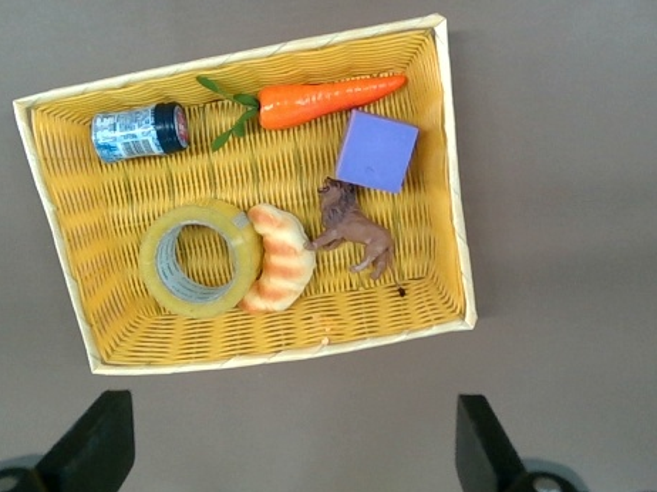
Do I correct left or right to get aligned with the carrot @ (283,105)? Left
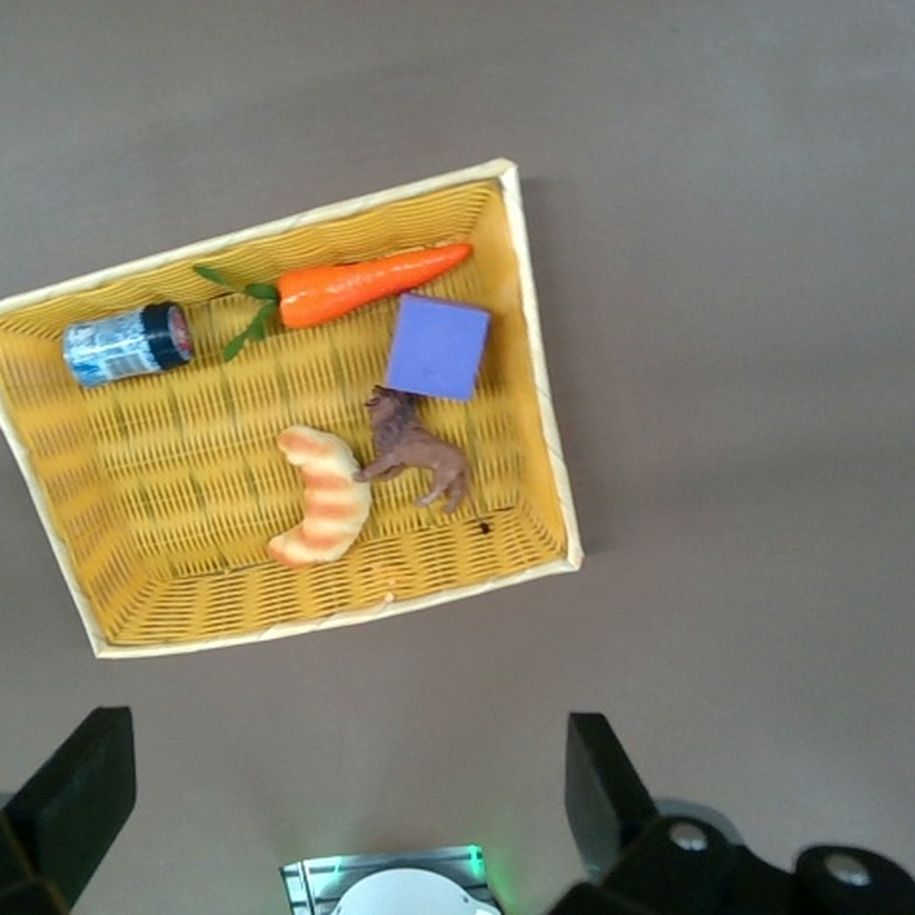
Do I correct left or right to get aligned with the purple block? Right
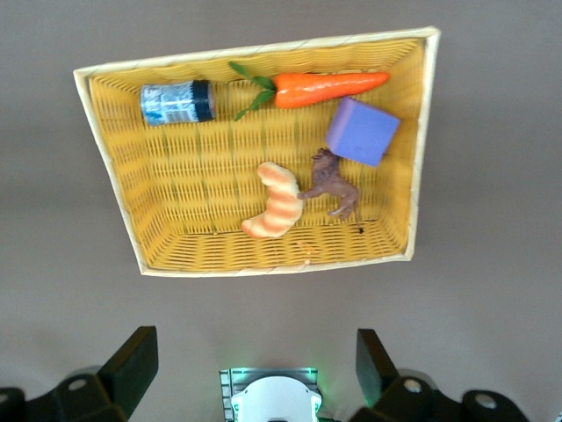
Do I correct left or right to get aligned with the toy carrot? Right
